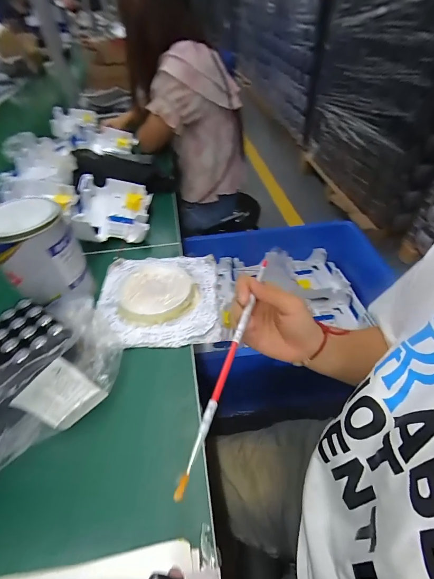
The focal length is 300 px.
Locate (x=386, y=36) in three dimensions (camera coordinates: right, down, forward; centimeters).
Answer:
(80.0, -119.1, 142.3)

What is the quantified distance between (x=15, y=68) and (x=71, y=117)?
115.1 centimetres

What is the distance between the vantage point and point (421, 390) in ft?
0.817

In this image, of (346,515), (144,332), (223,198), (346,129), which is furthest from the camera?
(346,129)

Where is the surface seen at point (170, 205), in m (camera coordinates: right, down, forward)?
(-0.113, -0.202, 0.729)

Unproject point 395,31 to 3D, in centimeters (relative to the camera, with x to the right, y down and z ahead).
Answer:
(81.3, -117.1, 137.4)

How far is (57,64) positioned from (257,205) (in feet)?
3.304

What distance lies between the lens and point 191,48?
0.731m

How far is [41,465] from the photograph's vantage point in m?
0.360

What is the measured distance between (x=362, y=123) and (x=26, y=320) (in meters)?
1.793

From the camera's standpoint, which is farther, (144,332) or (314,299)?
(314,299)

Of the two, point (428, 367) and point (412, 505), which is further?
point (428, 367)

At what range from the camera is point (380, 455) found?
267 mm

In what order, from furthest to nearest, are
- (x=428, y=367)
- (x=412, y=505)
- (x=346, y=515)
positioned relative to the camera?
(x=346, y=515)
(x=428, y=367)
(x=412, y=505)

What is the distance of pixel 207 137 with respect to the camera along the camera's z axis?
87.6cm

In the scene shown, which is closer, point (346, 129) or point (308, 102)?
point (346, 129)

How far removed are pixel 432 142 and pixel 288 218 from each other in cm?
75.9

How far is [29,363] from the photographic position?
0.323m

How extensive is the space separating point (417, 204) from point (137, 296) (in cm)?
151.2

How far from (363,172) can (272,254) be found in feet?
3.165

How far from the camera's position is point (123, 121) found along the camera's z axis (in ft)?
3.312

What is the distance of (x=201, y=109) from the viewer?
81.0 cm

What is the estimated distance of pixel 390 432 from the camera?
0.863ft
